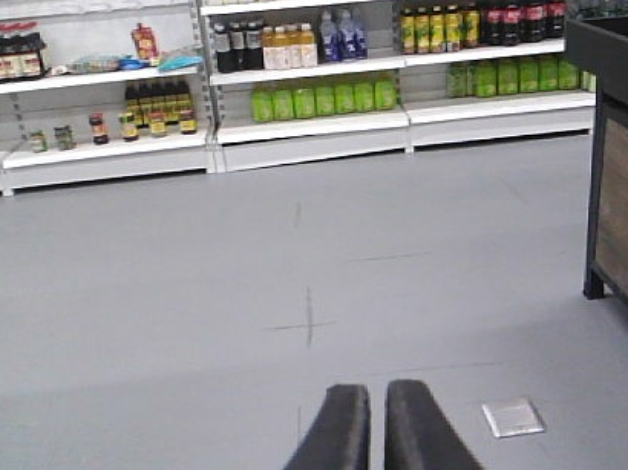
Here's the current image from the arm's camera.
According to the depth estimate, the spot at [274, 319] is 2.22 metres from the camera.
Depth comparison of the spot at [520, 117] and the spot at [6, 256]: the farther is the spot at [520, 117].
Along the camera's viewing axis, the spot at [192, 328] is 2.22 metres out.
